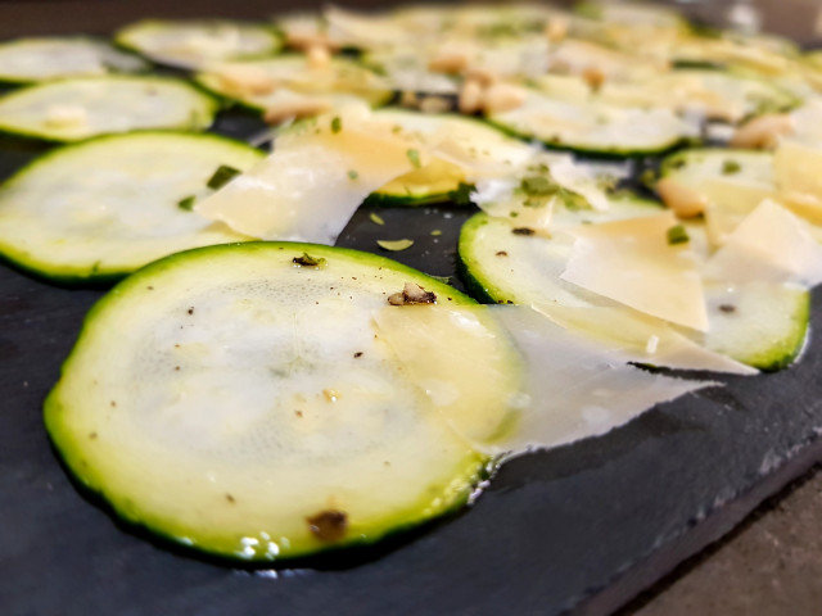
How long is the white cheese fragment at (542, 388) in actual size in cm?
=> 3.6
How about the zucchini slice at (261, 404), does it exceed 7.4 cm across? Answer yes or no.
=> No.
Along whichever side is longest, how long is the toasted pine nut at (296, 111) in cm?
=> 1.2
From the camera's point of view, is the thin cheese shaving at (314, 179) or the white cheese fragment at (542, 388) farther away?
=> thin cheese shaving
From where this photo was taken, how far away is the zucchini slice at (261, 404) in cm?
=> 11.3
